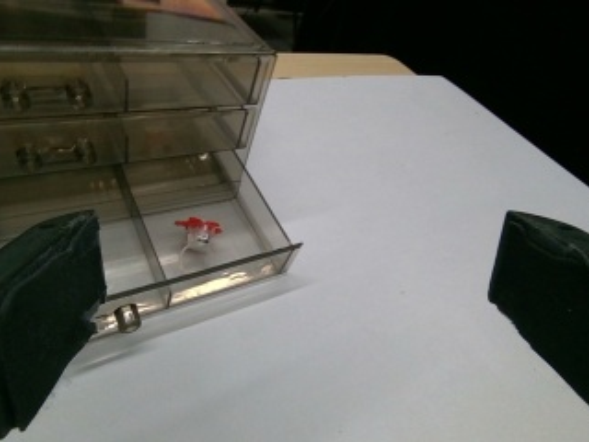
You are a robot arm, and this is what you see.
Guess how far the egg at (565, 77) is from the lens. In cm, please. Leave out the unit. not in view
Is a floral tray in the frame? no
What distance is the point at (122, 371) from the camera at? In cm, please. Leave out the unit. 18.2
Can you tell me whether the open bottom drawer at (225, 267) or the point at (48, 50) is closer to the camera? point at (48, 50)
